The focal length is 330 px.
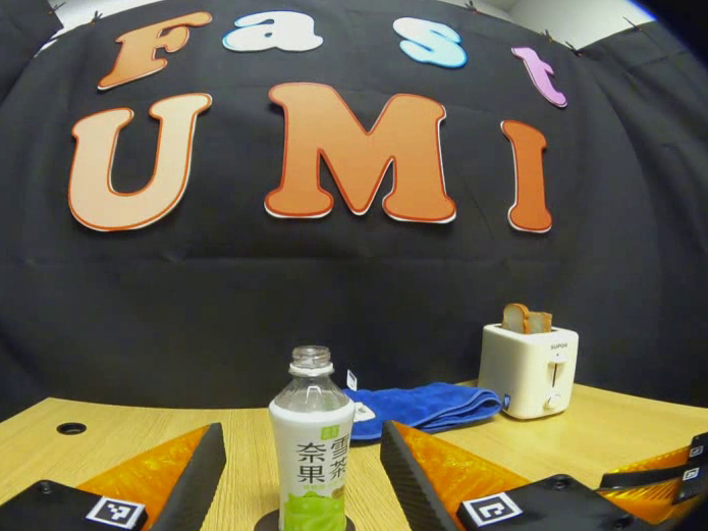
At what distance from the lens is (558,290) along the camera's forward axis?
71.8 cm

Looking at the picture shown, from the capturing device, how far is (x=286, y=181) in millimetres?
531

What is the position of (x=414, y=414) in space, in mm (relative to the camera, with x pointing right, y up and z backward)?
(102, -256, -451)

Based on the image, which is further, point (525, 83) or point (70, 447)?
point (525, 83)

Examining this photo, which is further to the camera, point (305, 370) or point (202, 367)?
point (202, 367)

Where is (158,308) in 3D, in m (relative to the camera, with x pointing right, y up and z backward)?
(-0.326, -0.079, -0.470)

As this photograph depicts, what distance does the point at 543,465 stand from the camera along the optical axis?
29.2 cm

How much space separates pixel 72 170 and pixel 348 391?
2.431 ft

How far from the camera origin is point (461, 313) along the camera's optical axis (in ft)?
2.07

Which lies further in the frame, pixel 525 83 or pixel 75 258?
pixel 525 83

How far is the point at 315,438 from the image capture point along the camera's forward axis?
0.17m

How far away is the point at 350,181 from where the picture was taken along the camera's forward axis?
1.831 feet

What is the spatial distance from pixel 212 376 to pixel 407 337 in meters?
0.37

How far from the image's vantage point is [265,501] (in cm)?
24.1

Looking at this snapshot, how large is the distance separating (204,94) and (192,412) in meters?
0.71

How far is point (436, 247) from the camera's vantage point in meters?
0.61

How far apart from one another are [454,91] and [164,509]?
865mm
